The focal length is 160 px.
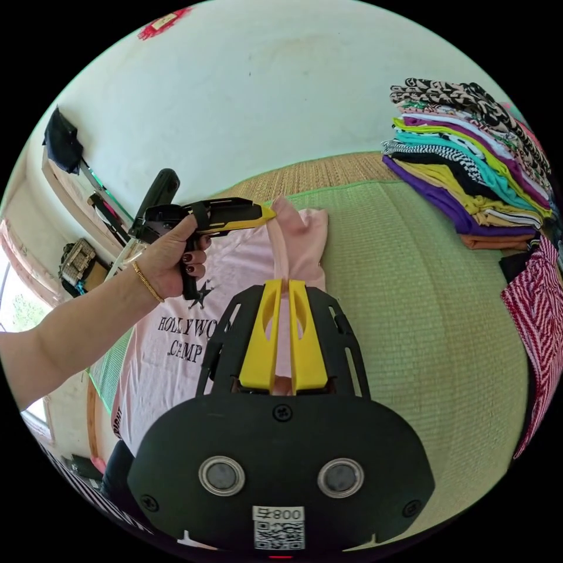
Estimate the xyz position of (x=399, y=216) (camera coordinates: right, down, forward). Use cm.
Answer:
(25.3, -15.3, 28.8)

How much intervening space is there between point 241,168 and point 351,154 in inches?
19.86

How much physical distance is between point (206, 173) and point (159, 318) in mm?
720

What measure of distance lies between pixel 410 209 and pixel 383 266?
18.9 cm

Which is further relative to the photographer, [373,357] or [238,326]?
[373,357]

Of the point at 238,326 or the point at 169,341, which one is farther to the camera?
the point at 169,341

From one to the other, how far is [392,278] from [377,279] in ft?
0.086

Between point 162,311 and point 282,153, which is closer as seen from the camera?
point 162,311

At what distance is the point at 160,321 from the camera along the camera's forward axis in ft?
1.301

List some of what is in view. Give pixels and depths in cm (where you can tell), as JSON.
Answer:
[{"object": "shirt", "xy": [176, 352], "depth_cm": 31.8}, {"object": "striped garment", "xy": [536, 328]}, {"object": "wall", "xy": [264, 88]}, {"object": "mat", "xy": [410, 305], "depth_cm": 20.1}]

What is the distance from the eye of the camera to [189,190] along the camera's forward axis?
0.758 meters

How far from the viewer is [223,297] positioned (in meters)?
0.346

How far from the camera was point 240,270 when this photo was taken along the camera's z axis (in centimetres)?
37.1

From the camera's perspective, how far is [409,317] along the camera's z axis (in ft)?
0.637

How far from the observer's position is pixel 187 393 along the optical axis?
0.828ft

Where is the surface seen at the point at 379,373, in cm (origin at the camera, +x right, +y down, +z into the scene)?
(12.6, 11.4, 17.6)

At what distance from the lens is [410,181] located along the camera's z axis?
301 mm

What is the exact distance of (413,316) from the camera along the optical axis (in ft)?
0.631
